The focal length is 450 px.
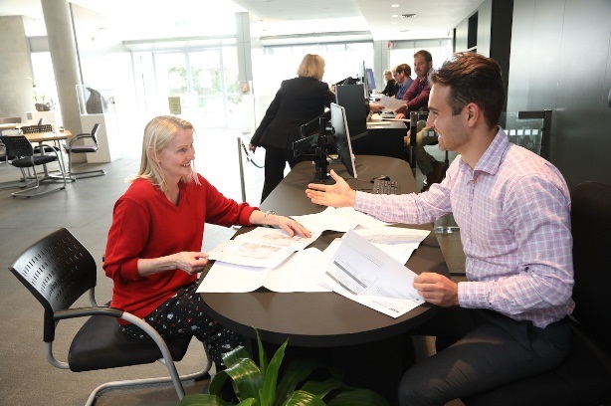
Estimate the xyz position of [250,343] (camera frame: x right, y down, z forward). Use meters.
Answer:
(-0.17, 0.43, 1.39)

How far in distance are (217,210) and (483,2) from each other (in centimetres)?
859

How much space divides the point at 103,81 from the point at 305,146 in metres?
10.8

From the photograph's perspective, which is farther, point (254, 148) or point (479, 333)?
point (254, 148)

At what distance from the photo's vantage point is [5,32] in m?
12.0

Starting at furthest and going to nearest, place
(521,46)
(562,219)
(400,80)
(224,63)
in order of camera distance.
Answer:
(224,63) > (400,80) > (521,46) > (562,219)

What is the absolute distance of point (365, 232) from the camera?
1.80 meters

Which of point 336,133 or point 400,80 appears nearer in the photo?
point 336,133

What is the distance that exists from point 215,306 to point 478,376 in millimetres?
746

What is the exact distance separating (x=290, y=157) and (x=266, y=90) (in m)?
10.6

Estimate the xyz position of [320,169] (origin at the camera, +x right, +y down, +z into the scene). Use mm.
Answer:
(100, -215, 2939)

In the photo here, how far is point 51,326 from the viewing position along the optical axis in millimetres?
1624

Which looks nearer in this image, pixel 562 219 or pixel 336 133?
pixel 562 219

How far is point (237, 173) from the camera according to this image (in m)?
7.50

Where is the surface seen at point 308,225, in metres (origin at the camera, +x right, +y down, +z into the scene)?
(0.01, 0.09, 1.92)

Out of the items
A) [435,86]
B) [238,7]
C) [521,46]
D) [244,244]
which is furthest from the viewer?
[238,7]

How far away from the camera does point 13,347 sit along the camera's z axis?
265cm

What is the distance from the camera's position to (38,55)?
42.4 feet

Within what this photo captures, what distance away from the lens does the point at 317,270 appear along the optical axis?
4.84ft

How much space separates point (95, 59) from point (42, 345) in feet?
34.1

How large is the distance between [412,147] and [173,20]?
10.2 m

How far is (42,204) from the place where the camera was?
19.9ft

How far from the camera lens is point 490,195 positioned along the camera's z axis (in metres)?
1.34
